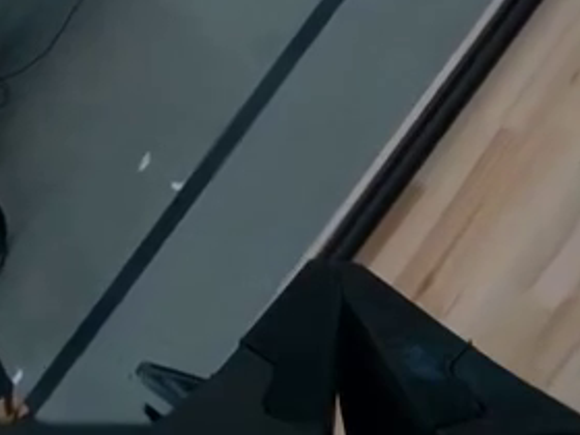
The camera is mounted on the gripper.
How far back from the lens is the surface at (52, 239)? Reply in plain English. The z-distance from the camera to the surface at (52, 239) is 211.9 centimetres.
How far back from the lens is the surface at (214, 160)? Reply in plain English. The z-distance from the camera to the surface at (214, 160) is 188.8 centimetres.
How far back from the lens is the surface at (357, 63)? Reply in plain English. The z-distance from the camera to the surface at (357, 63) is 175.6 centimetres.
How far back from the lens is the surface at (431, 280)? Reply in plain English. The z-distance from the camera to the surface at (431, 280) is 52.2 centimetres.
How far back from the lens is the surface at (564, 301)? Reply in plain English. The z-distance from the camera to the surface at (564, 301) is 46.9 centimetres.
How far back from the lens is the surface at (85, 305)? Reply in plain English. The z-distance from the camera to the surface at (85, 305) is 193.0 centimetres.
